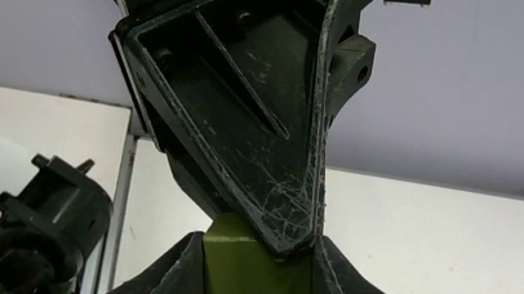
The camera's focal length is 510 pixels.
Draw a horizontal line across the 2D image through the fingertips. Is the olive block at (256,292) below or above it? below
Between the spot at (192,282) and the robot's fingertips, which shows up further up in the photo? the robot's fingertips
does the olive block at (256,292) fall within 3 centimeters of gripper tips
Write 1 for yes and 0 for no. 1
